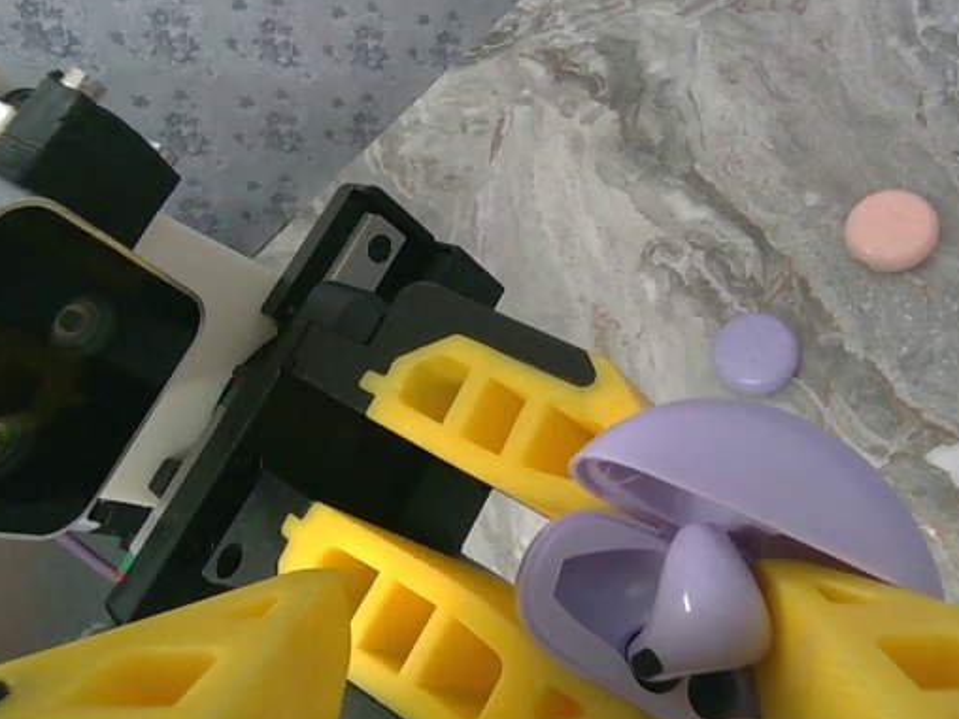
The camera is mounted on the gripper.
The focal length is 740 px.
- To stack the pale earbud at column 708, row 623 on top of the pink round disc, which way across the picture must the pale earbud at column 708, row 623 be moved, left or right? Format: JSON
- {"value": "right"}
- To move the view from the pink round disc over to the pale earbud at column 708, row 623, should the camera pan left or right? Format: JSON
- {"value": "left"}
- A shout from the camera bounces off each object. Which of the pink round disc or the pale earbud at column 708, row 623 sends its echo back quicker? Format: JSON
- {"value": "the pale earbud"}
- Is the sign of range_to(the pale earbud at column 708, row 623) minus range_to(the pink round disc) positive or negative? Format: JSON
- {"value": "negative"}
